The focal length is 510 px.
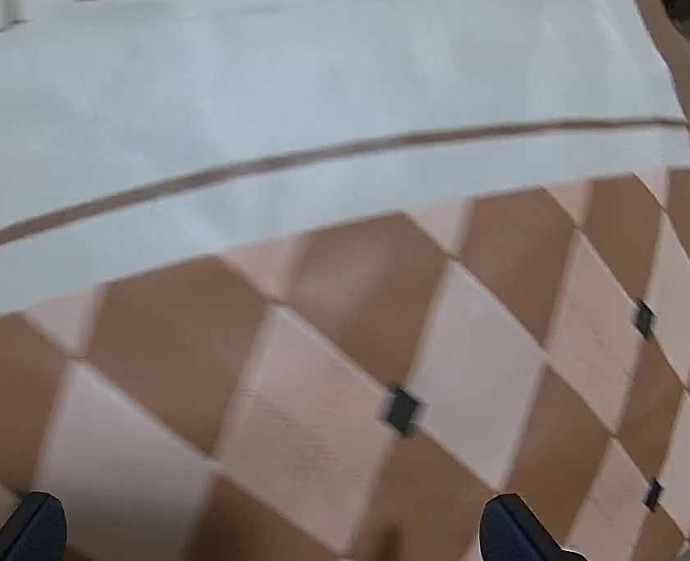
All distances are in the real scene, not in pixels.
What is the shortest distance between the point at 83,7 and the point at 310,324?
0.424 ft

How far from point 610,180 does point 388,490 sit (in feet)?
0.496

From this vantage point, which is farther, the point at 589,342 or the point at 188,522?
the point at 589,342

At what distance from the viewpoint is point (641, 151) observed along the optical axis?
0.650ft

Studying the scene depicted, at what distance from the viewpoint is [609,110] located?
19.4 centimetres

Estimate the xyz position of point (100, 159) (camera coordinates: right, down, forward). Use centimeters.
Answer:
(-7.0, -3.7, 13.3)

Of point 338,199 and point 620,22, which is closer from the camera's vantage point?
point 338,199

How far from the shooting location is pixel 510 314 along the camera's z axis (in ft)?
0.548

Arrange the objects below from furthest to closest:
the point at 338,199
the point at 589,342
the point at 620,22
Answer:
the point at 620,22 → the point at 589,342 → the point at 338,199

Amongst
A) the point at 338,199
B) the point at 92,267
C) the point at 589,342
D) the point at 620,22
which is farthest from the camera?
the point at 620,22

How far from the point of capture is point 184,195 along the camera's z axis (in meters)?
0.140

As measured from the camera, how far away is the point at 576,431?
0.567 ft

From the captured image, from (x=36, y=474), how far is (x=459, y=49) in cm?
20.1

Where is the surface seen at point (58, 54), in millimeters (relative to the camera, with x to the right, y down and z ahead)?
(-87, -76, 132)

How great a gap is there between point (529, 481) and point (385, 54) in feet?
0.515

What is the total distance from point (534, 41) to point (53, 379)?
215 mm

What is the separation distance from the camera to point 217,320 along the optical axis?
0.456ft

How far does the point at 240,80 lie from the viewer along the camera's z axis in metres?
0.148

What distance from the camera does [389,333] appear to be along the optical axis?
0.504 ft

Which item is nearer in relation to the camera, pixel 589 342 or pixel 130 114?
pixel 130 114

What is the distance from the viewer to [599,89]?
194 mm

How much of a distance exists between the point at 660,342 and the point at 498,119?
118 mm

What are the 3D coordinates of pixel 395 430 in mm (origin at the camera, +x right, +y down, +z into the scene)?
(16, 46, 151)
